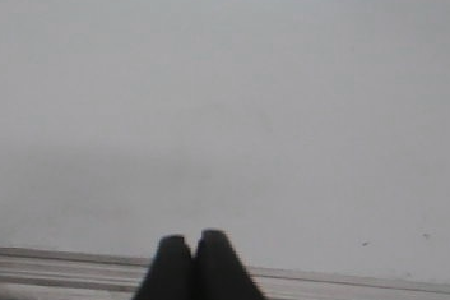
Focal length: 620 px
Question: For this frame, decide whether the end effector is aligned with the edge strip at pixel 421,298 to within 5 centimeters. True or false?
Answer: False.

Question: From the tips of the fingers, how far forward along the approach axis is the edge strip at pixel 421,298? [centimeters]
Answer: Approximately 7.5 centimeters.

